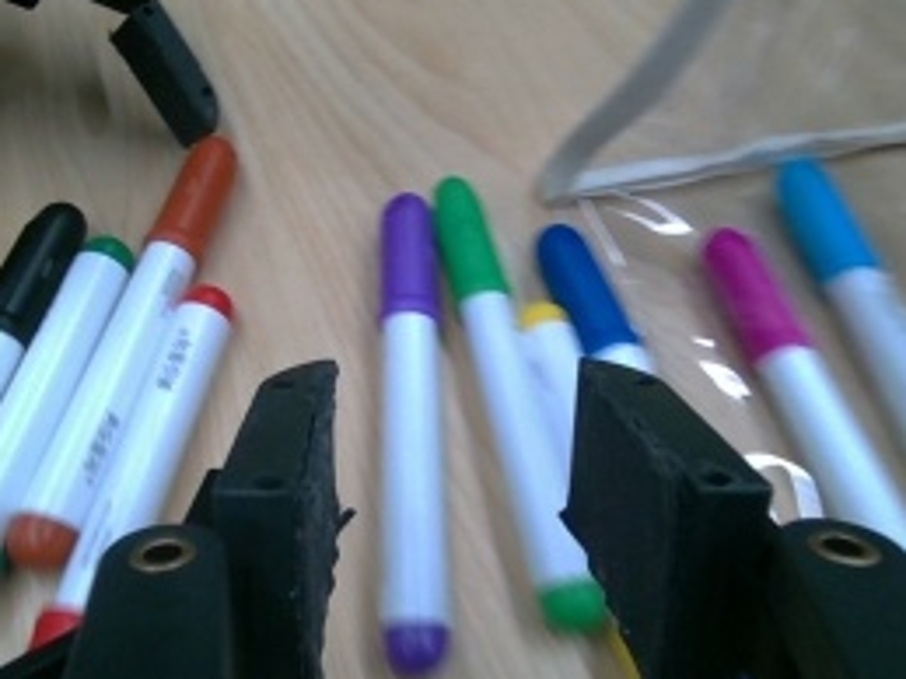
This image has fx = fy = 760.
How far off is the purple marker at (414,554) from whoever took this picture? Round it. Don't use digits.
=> seventeen centimetres
